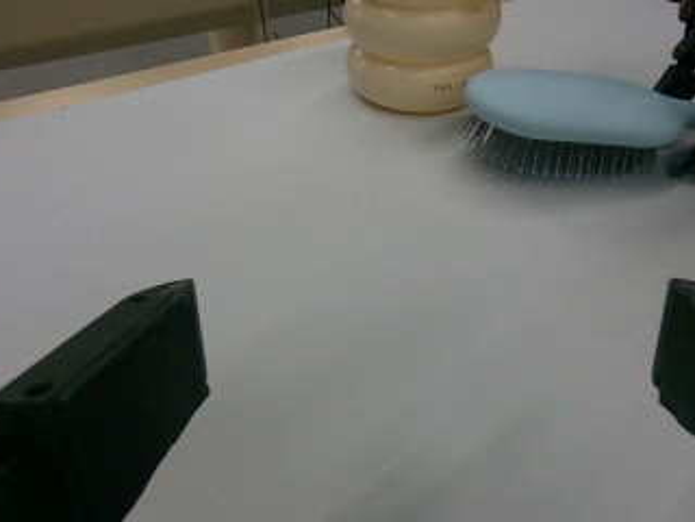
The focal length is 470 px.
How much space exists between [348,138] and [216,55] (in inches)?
9.89

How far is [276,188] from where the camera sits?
0.847 ft

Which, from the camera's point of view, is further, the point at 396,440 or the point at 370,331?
the point at 370,331

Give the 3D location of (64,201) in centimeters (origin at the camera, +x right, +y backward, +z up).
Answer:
(-14.7, -25.8, 3.1)

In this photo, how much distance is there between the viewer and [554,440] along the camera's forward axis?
14.5 centimetres

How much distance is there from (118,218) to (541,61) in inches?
13.41

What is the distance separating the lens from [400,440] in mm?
149

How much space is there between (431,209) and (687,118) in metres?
0.15

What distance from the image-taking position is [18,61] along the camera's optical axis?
140.1cm

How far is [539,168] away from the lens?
0.825ft

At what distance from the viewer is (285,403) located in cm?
16.2

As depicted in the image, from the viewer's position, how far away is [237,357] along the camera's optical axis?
177 mm

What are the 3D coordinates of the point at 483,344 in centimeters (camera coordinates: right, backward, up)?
(5.2, -17.4, -3.2)

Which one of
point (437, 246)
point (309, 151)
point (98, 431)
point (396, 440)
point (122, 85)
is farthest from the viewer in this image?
point (122, 85)

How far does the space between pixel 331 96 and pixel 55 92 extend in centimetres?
25.2

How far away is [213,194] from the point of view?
0.841ft

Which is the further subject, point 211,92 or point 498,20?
point 211,92

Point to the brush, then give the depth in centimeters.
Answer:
(570, 105), 23.2 centimeters

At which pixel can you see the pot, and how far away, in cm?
(424, 55), 28.0 cm
